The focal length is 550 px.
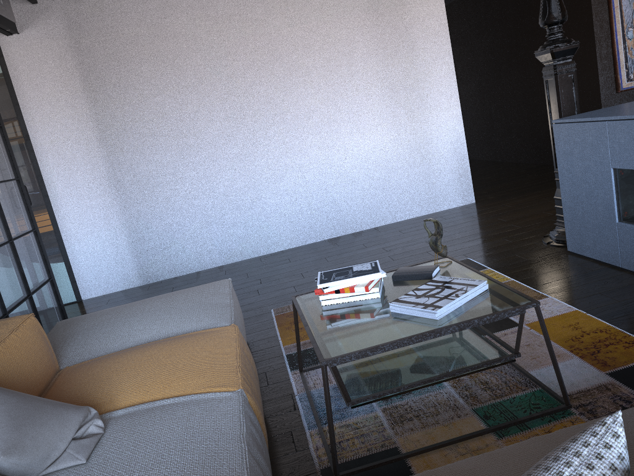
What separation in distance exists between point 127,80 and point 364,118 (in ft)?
7.16

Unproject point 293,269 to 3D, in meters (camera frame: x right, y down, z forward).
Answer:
(-0.19, 0.23, 4.56)

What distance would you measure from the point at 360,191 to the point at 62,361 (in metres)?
3.49

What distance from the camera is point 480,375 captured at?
223 cm

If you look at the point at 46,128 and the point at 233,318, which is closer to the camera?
the point at 233,318

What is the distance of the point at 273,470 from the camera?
1.93m

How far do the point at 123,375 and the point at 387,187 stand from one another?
386 centimetres

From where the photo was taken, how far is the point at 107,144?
4.92 metres

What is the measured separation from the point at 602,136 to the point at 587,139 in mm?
127

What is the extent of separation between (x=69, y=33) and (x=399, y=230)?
3.37 m

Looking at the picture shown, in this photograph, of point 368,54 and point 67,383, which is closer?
point 67,383

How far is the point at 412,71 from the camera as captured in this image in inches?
207

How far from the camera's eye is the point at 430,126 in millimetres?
5380

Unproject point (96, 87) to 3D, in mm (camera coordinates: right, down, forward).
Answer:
(-1929, -1353, 4813)

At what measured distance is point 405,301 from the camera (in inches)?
79.0

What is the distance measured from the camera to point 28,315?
2272 millimetres

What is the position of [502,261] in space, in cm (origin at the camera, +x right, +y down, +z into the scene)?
(121, 13, 360)

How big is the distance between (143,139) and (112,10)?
1.11m

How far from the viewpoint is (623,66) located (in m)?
5.55

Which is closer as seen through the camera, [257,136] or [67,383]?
[67,383]

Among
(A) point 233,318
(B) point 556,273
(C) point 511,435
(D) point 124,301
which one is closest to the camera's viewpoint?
(C) point 511,435

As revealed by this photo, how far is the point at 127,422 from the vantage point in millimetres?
1594

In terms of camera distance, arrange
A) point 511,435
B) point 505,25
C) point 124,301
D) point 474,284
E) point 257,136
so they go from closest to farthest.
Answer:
point 511,435 → point 474,284 → point 124,301 → point 257,136 → point 505,25
